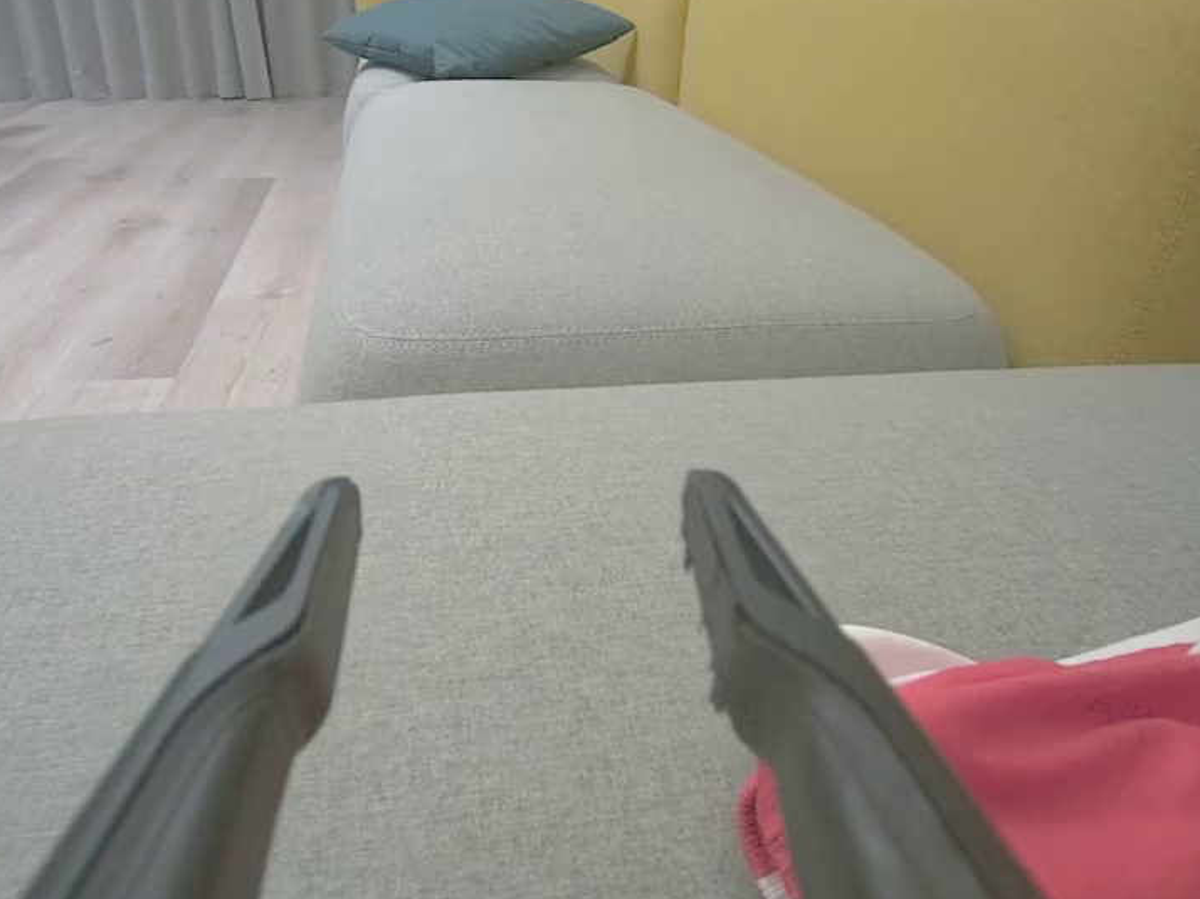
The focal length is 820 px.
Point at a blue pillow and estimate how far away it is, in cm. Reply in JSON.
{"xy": [489, 29], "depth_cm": 157.5}
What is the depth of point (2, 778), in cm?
22.3
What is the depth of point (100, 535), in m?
0.320
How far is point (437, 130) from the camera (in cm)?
105.5
